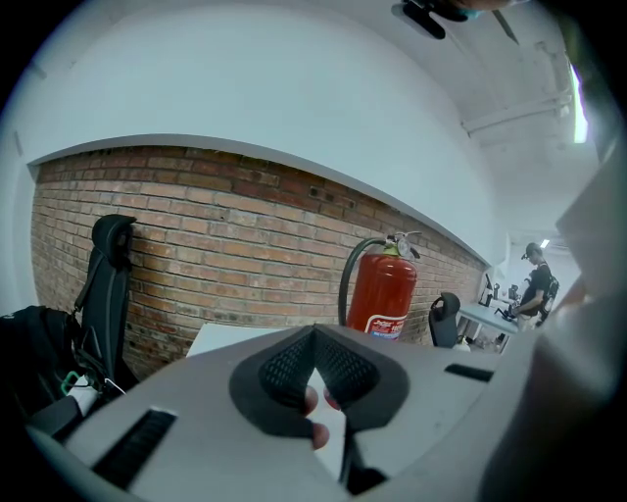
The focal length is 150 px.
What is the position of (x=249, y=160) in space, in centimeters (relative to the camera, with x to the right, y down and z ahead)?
(-25.5, -37.0, 51.3)

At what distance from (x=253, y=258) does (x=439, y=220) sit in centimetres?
103.7

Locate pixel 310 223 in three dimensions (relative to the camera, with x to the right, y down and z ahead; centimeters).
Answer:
(-1.1, -12.4, 62.5)

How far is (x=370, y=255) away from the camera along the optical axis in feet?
0.984

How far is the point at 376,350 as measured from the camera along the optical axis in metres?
0.067

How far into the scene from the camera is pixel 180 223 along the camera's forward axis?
45.6 cm

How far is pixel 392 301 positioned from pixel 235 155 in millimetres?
708

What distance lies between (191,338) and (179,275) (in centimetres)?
30.1

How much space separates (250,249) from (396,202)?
0.684 metres

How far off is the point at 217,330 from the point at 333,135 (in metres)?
0.870

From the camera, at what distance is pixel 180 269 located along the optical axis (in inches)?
18.53

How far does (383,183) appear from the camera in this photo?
55.2cm

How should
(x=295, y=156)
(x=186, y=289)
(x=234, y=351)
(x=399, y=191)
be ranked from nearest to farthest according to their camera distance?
(x=234, y=351) → (x=295, y=156) → (x=186, y=289) → (x=399, y=191)

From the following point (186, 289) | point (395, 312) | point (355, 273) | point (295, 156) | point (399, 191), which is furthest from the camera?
point (355, 273)

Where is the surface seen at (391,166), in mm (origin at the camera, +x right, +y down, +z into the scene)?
(347, -379, 553)

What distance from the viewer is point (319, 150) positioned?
1.480 feet

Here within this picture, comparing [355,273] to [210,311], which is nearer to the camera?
[210,311]

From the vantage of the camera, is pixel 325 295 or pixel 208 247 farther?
pixel 325 295

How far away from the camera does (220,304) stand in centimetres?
53.5

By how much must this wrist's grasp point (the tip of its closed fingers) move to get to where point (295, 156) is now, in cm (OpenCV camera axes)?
(-6.5, -36.9, 32.6)

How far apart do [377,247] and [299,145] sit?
0.409m

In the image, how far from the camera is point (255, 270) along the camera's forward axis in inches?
22.47

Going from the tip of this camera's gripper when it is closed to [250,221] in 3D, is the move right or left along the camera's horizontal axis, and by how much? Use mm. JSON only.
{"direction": "left", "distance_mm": 252}

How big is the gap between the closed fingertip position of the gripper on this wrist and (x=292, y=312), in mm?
581

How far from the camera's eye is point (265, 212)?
1.840 ft

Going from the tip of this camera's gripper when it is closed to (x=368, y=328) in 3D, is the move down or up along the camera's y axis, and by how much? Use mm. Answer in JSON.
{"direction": "down", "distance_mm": 99}
